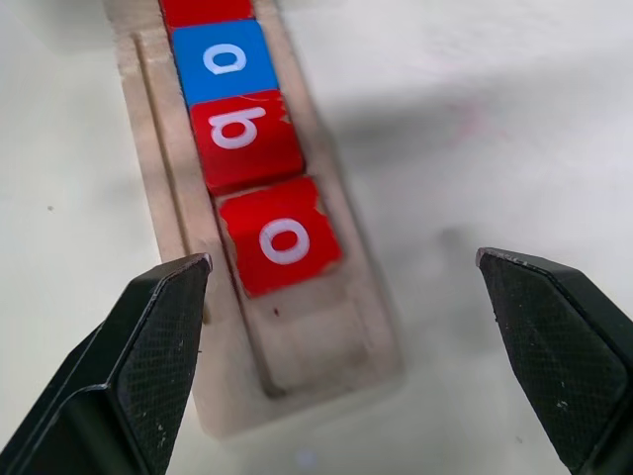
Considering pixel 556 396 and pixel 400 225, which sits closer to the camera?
pixel 556 396

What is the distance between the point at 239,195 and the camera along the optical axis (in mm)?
121

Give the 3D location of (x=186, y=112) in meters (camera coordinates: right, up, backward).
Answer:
(-0.042, 0.042, -0.129)

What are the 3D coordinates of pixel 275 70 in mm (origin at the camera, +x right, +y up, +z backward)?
(-13, 60, -141)

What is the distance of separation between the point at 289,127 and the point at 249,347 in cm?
6.9

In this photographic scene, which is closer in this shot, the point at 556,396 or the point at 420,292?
the point at 556,396

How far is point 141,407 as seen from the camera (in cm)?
6.2

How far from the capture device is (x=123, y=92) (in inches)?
5.62

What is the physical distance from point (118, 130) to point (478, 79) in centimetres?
14.0

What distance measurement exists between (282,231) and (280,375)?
0.04 meters

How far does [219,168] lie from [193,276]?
43mm

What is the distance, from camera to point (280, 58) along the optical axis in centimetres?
14.3

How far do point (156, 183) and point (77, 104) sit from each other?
48 mm

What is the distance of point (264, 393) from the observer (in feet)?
0.36

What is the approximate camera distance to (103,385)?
0.06 m

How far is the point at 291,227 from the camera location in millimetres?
117

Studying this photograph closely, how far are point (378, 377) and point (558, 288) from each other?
61mm

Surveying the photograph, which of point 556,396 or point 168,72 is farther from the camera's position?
point 168,72

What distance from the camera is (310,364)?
4.48 inches

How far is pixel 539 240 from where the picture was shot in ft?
0.46

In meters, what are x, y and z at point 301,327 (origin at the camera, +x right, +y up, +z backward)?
(-0.003, -0.027, -0.116)
